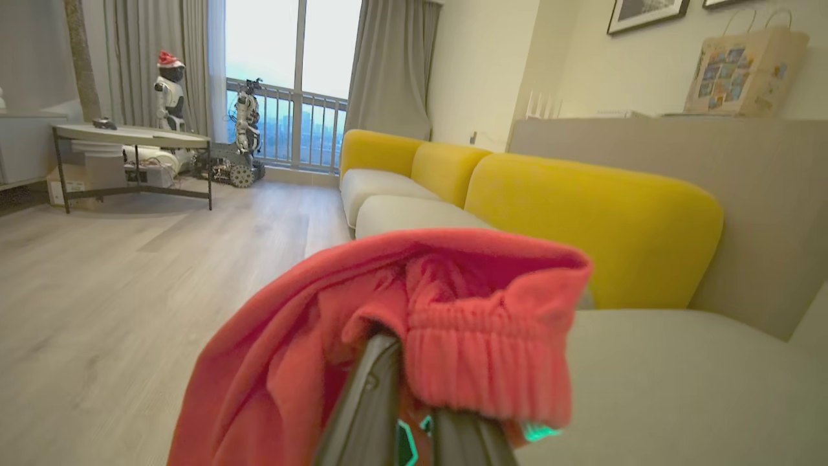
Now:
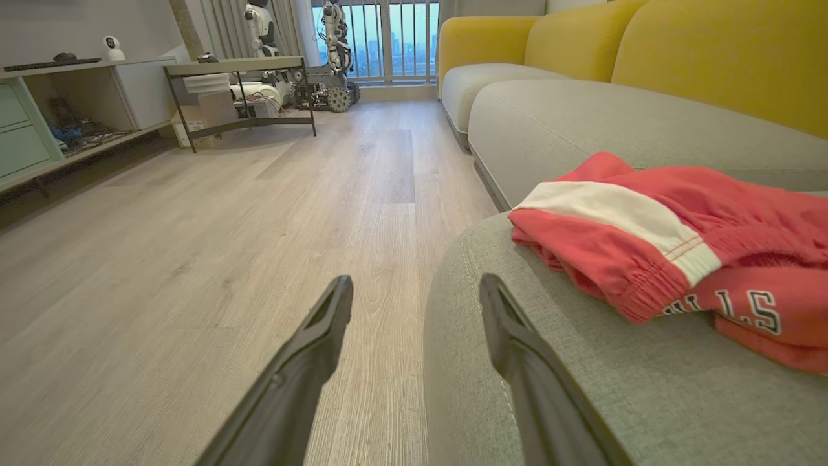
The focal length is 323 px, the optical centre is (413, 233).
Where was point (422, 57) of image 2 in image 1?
[329, 150]
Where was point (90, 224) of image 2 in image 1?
out of view
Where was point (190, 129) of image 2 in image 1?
[68, 189]
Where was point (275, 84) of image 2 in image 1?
[175, 151]
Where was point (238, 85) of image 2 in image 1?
[133, 150]
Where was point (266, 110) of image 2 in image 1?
[160, 177]
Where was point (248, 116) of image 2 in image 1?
[138, 180]
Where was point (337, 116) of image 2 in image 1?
[237, 192]
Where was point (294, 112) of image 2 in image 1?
[191, 180]
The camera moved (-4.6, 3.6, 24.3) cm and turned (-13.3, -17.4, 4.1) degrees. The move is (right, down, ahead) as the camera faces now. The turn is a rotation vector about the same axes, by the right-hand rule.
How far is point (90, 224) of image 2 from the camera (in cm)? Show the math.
Same point in image 1: out of view, so can't triangulate
Depth by eye ≈ 115.8 cm
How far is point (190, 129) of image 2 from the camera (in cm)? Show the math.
Same point in image 1: (68, 189)
Lens distortion: too large to triangulate
Depth by eye ≈ 189.3 cm
